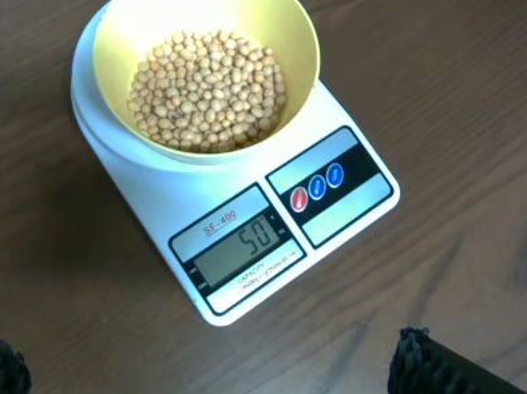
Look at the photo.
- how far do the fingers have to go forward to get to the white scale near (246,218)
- I'd say 0.169 metres.
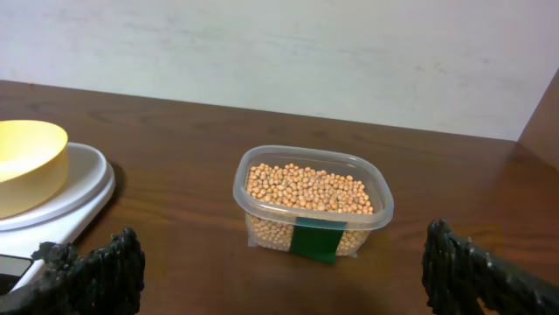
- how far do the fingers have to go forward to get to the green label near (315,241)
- I'd say 0.144 metres.
